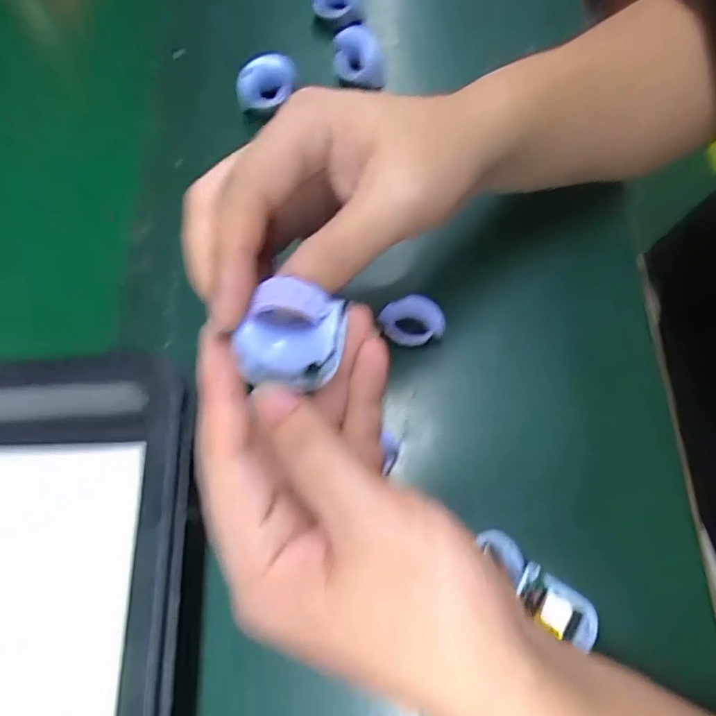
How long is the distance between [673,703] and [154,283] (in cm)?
35.1

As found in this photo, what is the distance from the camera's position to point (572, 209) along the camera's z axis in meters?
0.364

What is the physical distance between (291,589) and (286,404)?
0.209ft

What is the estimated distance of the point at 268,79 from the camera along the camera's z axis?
14.93 inches

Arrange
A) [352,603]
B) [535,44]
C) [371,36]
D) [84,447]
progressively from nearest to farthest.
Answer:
[352,603] → [84,447] → [371,36] → [535,44]

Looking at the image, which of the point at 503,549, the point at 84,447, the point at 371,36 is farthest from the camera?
the point at 371,36

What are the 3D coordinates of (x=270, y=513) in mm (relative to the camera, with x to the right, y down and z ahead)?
(-29, 51, 177)

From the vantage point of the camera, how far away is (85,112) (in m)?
1.097

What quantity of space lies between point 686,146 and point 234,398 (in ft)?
1.062

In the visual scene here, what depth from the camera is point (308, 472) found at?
0.180m

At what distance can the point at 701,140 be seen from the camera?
1.110 ft

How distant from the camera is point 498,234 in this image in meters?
0.364

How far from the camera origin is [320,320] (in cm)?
19.8

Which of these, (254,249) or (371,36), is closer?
(254,249)

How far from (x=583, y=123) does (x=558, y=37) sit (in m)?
0.919

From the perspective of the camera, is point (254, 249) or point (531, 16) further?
point (531, 16)

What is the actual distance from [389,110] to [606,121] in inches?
5.82

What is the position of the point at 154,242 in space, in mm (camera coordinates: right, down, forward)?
(-137, -78, 360)

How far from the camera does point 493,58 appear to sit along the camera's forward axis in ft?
3.144

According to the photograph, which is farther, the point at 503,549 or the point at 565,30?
the point at 565,30

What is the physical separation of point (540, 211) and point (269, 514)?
282 mm

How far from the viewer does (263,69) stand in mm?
373

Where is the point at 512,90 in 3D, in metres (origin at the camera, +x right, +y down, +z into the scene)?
(0.077, -0.133, 0.267)
